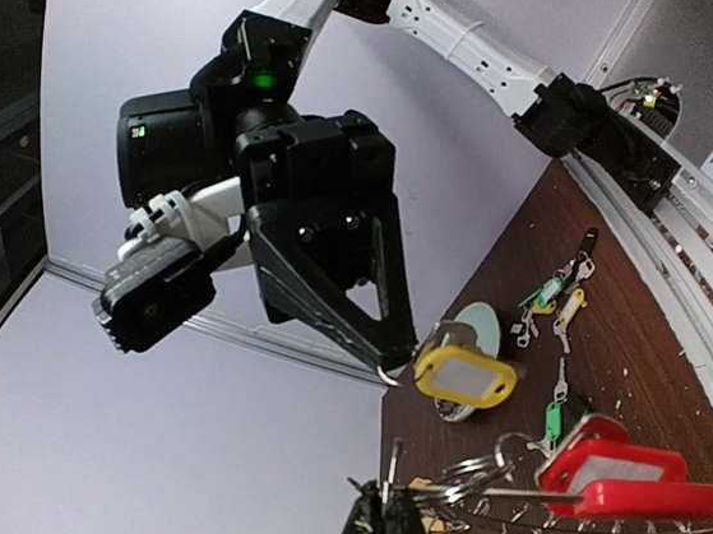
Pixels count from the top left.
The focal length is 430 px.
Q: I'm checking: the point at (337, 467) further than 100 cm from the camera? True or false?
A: false
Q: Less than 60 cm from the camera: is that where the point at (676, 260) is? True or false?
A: true
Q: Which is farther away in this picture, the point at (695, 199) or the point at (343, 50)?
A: the point at (343, 50)
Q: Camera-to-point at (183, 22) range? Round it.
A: 58 cm
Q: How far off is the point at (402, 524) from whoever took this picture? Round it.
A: 7 cm
